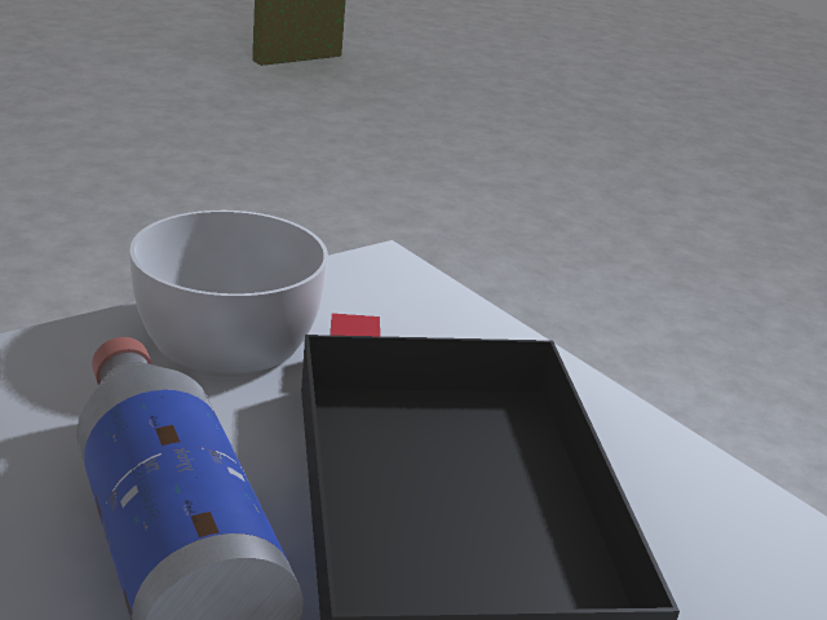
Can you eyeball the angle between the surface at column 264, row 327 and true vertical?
7 degrees
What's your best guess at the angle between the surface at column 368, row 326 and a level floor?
0 degrees
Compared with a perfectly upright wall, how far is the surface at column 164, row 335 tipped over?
16 degrees
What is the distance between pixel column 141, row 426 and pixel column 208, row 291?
24.7 cm
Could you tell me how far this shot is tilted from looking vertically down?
62 degrees
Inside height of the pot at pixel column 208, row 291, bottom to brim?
5.7 cm
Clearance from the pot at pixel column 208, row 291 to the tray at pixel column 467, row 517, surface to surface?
1.7 cm
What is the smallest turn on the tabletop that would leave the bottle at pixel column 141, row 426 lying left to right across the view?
66 degrees
